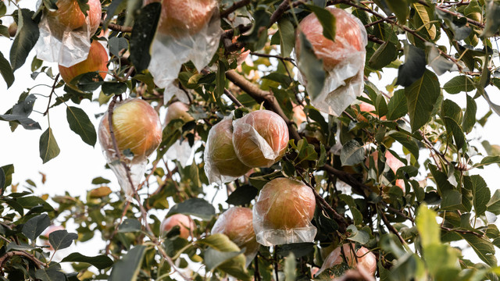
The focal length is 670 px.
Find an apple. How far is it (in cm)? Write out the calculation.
Pixel: (328, 46)
Endpoints: (296, 37), (362, 38)
Apparent span = √((362 - 296)² + (38 - 37)²) = 66 px
True span ≈ 8.5 cm
Depth = focal length × true span / apparent span = 670 × 8.5 / 66 = 86.3 cm
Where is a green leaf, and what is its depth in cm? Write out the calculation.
Pixel: (311, 68)
Endpoints: (301, 32), (317, 95)
Apparent span = √((317 - 301)² + (95 - 32)²) = 65 px
True span ≈ 7.4 cm
Depth = focal length × true span / apparent span = 670 × 7.4 / 65 = 76.3 cm
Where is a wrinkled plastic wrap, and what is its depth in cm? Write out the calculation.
Pixel: (337, 59)
Endpoints: (334, 8), (339, 115)
Apparent span = √((339 - 334)² + (115 - 8)²) = 107 px
True span ≈ 13.8 cm
Depth = focal length × true span / apparent span = 670 × 13.8 / 107 = 86.4 cm
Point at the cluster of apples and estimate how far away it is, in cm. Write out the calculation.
Pixel: (244, 144)
Endpoints: (205, 164), (286, 124)
Apparent span = √((286 - 205)² + (164 - 124)²) = 90 px
True span ≈ 13.6 cm
Depth = focal length × true span / apparent span = 670 × 13.6 / 90 = 101.2 cm
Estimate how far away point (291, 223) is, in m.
1.012
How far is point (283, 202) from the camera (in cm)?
100.2
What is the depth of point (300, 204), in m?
1.006
